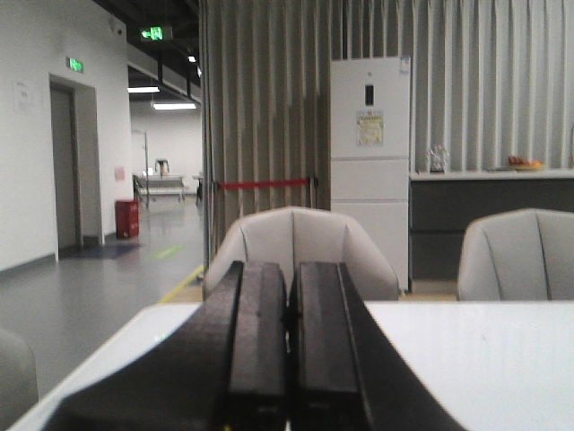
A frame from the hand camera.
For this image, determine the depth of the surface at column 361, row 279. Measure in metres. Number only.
1.120
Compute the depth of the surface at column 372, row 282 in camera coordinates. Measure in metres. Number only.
1.101
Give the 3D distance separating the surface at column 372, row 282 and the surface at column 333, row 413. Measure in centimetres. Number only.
106.6
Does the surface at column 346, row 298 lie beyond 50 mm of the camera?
yep
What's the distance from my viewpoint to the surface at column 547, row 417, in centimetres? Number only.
50.0
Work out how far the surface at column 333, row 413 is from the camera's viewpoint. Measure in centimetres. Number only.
7.0
